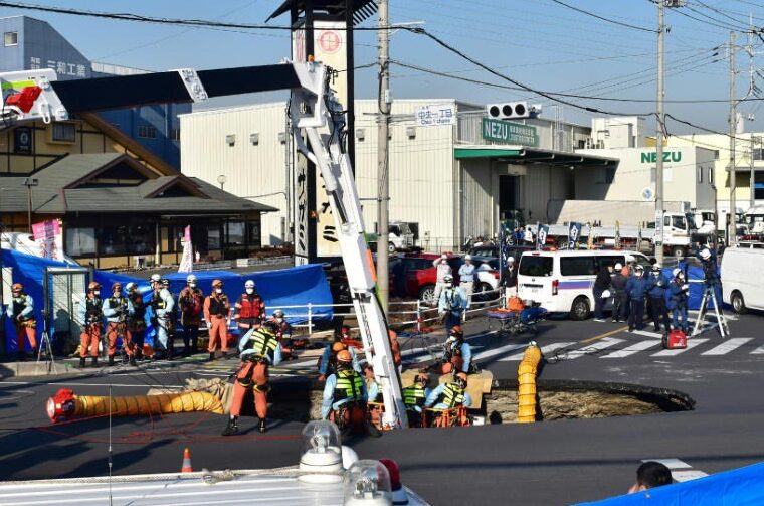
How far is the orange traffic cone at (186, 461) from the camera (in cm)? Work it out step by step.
Edge pixels: (187, 446), (184, 473)
Actual size ≈ 24.1 cm
Apparent size = √((187 − 184)² + (473 − 446)²) = 27 px
Focal length ≈ 990 px
Depth = focal length × actual size / apparent size = 990 × 24.1 / 27 = 883.7 cm
